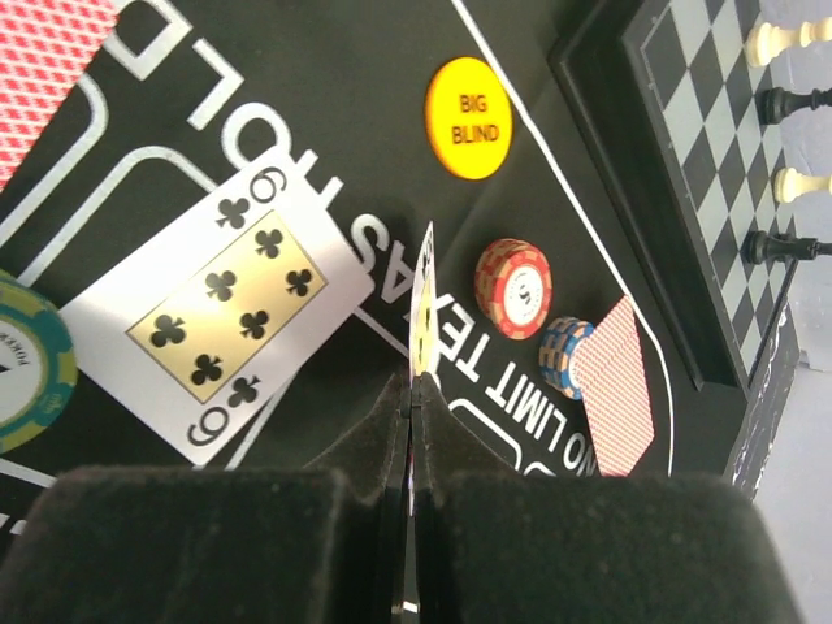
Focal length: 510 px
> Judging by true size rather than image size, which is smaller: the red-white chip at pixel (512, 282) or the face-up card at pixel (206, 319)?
The red-white chip
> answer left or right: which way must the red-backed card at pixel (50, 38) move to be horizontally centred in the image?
Right
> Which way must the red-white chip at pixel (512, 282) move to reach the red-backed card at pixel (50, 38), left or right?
Left
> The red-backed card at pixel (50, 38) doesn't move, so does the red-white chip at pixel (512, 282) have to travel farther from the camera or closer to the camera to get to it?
Closer
